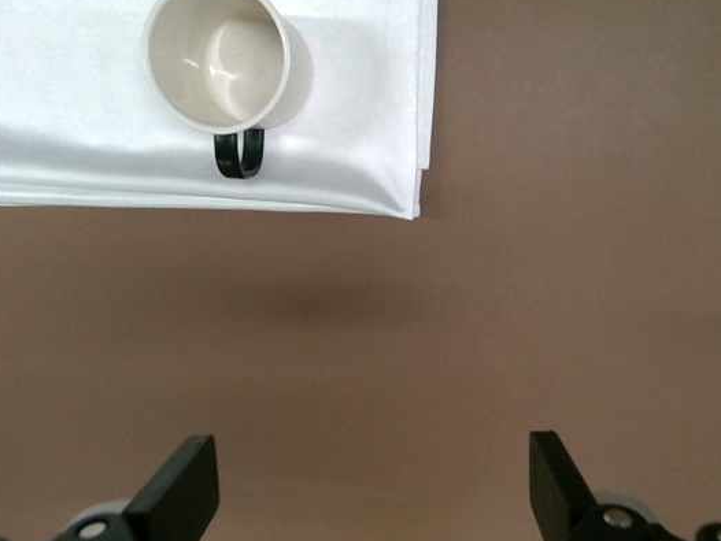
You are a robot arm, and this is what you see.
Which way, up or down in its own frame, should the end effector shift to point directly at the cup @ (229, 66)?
up
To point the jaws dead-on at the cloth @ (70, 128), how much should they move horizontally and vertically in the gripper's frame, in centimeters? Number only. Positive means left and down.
25.9, -12.5
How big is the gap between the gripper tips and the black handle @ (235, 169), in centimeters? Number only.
26.1
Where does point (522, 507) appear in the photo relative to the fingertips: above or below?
below
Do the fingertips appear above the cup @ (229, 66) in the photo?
no
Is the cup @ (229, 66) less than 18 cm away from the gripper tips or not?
no
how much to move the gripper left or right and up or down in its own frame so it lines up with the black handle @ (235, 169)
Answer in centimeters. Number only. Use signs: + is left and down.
11.0, -9.0
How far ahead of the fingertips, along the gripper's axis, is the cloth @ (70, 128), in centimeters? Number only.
27.6
